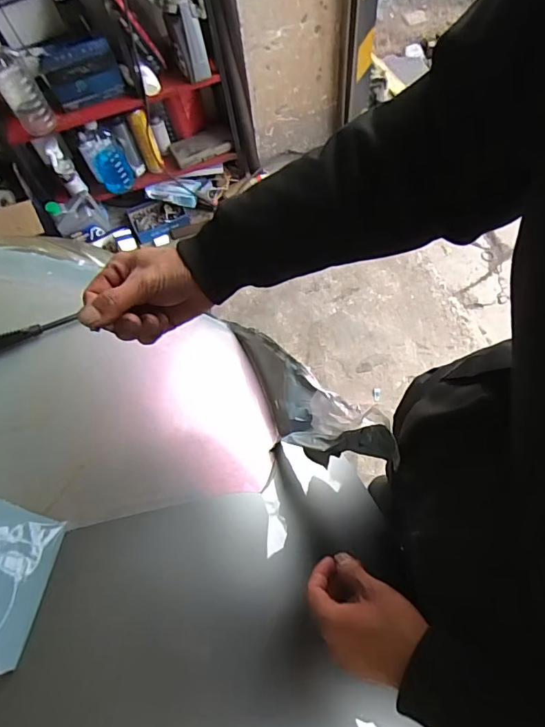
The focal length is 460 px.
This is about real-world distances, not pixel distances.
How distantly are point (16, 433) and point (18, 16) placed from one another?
3.968 feet

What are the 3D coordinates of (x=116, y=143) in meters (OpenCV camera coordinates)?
(-0.505, -0.713, 1.544)

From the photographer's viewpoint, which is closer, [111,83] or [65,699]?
[65,699]

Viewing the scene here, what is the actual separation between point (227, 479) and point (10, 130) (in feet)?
4.569

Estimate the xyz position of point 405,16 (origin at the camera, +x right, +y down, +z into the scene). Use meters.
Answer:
(0.631, -1.634, 2.211)

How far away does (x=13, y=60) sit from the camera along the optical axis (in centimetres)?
124.7

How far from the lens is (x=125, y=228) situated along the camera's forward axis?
1695mm

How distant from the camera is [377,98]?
1.718 meters

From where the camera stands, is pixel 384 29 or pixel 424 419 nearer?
pixel 424 419

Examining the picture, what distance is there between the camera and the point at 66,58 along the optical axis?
1289mm

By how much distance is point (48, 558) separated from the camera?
42.2cm

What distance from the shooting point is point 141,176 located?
166.1 centimetres

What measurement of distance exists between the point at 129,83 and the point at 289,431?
51.18 inches

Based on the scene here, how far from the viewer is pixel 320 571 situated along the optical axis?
42.5 cm

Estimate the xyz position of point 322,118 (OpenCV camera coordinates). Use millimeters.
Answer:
(183, -887, 1697)

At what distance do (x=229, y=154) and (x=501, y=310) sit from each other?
1126 millimetres

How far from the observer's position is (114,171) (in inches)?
63.89

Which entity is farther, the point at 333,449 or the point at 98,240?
the point at 98,240

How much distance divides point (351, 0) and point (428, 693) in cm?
166.8

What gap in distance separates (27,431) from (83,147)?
1.374 meters

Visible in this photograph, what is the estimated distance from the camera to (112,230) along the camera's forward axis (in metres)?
1.680

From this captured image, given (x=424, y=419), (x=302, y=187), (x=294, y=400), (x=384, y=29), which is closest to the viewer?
(x=302, y=187)

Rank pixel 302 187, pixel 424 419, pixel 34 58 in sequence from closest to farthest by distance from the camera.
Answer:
pixel 302 187, pixel 424 419, pixel 34 58
